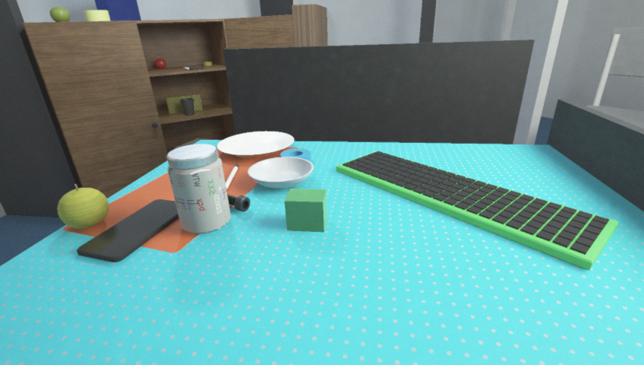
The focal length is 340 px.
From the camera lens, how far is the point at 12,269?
1.435 ft

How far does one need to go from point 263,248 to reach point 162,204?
0.23m

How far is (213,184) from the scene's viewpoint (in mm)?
475

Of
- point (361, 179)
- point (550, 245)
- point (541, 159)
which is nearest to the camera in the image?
point (550, 245)

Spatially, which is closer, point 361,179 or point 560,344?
point 560,344

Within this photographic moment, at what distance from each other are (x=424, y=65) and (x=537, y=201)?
619mm

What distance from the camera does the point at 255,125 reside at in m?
1.17

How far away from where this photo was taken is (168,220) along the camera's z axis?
20.53 inches

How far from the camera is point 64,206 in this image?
1.611 ft

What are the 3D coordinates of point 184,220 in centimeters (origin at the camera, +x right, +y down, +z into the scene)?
(-20.0, 5.6, 48.8)

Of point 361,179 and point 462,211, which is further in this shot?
point 361,179

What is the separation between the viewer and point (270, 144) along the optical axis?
2.825 ft

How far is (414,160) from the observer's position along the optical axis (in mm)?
742

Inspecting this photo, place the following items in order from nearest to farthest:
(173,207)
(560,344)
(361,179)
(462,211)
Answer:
(560,344), (462,211), (173,207), (361,179)

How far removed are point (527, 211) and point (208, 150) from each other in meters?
0.47

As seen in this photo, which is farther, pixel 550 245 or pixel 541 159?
pixel 541 159

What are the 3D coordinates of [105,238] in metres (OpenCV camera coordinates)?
(-0.309, 0.080, 0.481)

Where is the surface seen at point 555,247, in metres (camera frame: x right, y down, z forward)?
(0.289, 0.080, 0.417)

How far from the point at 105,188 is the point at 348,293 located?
174.6 cm

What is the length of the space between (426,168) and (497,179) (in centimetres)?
13.1

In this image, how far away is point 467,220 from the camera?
49.8cm

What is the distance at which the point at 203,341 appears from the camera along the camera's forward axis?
325mm

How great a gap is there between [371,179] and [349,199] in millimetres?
70
